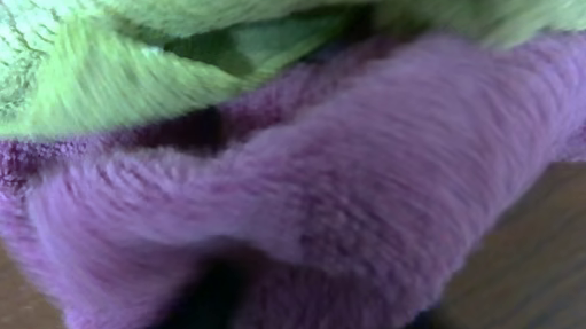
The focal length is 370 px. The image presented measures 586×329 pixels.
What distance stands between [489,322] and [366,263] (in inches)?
2.84

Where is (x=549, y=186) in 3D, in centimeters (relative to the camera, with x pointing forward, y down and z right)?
(12.6, 0.7, 8.7)

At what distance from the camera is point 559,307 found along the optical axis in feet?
0.378

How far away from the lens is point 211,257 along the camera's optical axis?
7.6cm

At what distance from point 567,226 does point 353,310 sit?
9.6 cm

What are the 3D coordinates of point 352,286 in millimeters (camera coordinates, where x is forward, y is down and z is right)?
(68, 22, 11)

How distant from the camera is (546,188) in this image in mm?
126

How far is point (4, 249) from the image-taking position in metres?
0.123

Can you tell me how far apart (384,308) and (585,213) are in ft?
0.325

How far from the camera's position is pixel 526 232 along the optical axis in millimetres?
122

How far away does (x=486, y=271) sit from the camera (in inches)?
4.68

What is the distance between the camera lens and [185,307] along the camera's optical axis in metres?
0.067

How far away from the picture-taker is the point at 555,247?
12.0cm

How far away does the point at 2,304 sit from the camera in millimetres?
118

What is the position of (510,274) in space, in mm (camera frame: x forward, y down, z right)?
(118, 34, 68)
